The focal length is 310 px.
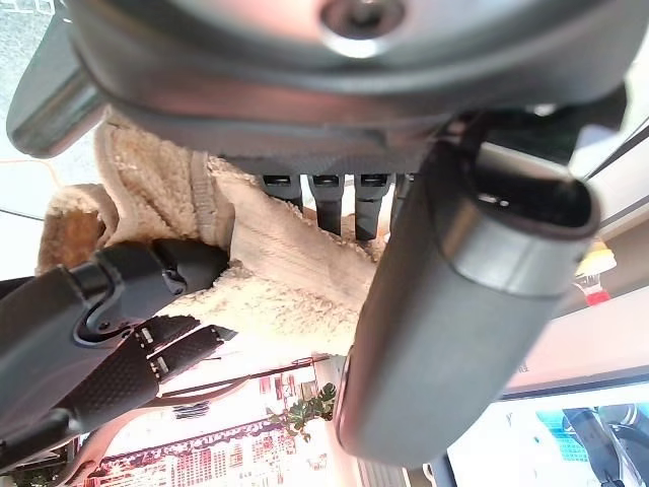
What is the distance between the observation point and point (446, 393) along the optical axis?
0.221 feet

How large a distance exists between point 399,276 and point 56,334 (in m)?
0.144

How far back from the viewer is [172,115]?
0.202ft

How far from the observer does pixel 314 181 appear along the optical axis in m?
0.110

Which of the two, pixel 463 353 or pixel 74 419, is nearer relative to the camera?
pixel 463 353

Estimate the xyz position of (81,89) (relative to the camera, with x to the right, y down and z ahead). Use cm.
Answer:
(-19.4, -12.6, 22.9)

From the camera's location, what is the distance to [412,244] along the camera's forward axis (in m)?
0.059

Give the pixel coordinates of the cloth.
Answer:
[275,265]

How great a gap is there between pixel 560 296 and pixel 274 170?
0.239 feet

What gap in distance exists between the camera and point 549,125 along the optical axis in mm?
57

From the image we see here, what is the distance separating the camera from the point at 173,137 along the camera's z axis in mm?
71

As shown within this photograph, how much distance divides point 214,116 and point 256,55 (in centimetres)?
1.9

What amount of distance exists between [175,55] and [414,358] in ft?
0.227

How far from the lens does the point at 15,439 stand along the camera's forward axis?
0.140 metres

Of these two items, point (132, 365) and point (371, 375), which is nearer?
point (371, 375)

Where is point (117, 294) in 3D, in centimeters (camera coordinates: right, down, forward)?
(-9.5, 1.7, 13.2)

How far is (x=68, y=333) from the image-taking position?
0.126m

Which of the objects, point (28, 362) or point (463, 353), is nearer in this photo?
point (463, 353)
